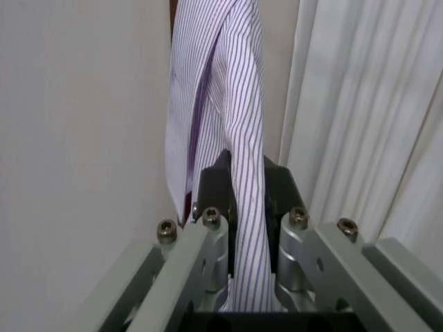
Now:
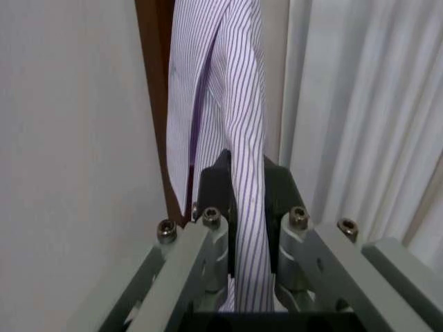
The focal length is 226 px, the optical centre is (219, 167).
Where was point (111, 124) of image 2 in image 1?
[152, 110]
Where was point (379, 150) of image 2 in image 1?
[352, 172]
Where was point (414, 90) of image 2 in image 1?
[379, 129]
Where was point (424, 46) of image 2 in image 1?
[388, 97]
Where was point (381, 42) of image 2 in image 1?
[356, 88]
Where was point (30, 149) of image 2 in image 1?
[105, 115]
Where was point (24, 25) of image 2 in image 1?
[114, 44]
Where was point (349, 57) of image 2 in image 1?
[333, 94]
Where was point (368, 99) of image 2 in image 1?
[346, 130]
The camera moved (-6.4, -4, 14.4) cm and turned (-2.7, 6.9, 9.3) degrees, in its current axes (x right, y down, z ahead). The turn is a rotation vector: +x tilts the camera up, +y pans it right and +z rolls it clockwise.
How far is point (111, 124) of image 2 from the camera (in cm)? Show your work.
Same point in image 1: (152, 110)
Lens distortion: small, but non-square pixels can throw off triangulation
Depth by eye ≈ 33.0 cm
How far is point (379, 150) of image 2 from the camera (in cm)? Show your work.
Same point in image 1: (352, 172)
Lens distortion: small
Corrected for the turn = (352, 172) rotated by (2.7, -6.9, -9.3) degrees = (316, 143)
Parallax in x = 316 - 379 = -63 px
Pixels from centre = 316 - 219 = 97 px
Depth = (focal length * move right - pixels from centre * move ahead) / parallax = (226 * (-6.4) - 97 * 14.4) / (-63) = (-1446.4 - 1396.8) / (-63) = -2843.2 / (-63) = 45.1 cm
